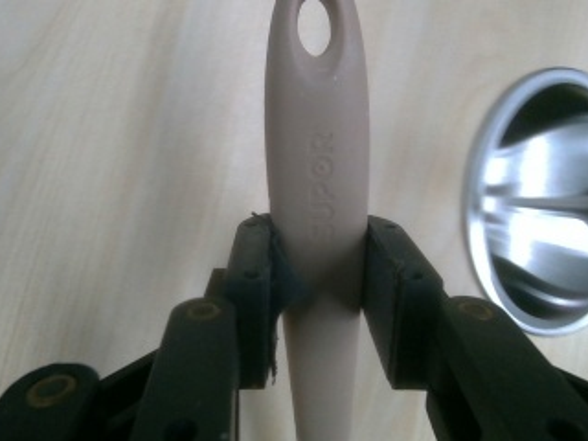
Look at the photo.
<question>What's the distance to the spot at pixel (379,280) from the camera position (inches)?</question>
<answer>Around 3.4 inches.</answer>
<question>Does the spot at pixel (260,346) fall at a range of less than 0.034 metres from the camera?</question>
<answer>no</answer>
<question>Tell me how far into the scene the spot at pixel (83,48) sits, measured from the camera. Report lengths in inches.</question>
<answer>5.2 inches or so.</answer>
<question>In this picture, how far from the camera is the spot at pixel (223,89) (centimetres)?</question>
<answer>Somewhere near 15.1 centimetres.</answer>
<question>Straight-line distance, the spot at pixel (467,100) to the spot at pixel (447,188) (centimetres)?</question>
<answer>~4.4 centimetres</answer>
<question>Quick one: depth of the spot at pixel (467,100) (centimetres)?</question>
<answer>Approximately 19.5 centimetres.</answer>
